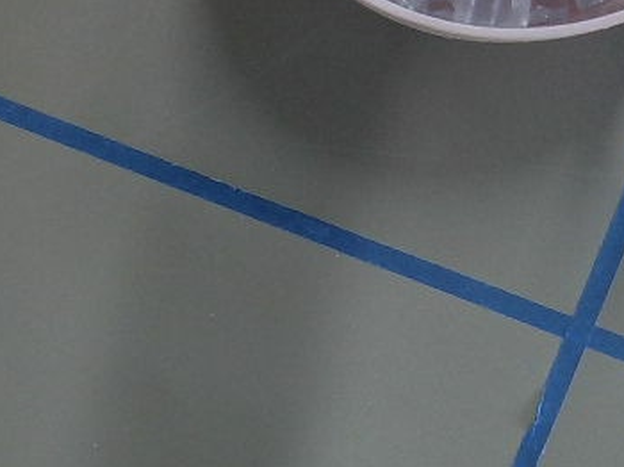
The spot at pixel <255, 232> lies at roughly 36 centimeters from the camera.
The spot at pixel <100, 286> appears at a camera distance of 37 centimeters.
Along the camera's viewing axis, the spot at pixel <510, 90> is 35 centimeters out.
From the spot at pixel <255, 232> to the spot at pixel <510, 90> it is 13 centimeters.
The estimated depth of the spot at pixel <72, 136> from the camera is 37 centimeters.
Measured from the camera, the spot at pixel <232, 311> is 36 centimeters away.
In camera coordinates, the spot at pixel <182, 444> has a depth of 37 centimeters.
The distance between the lens and the spot at pixel <116, 376> is 37 centimeters.
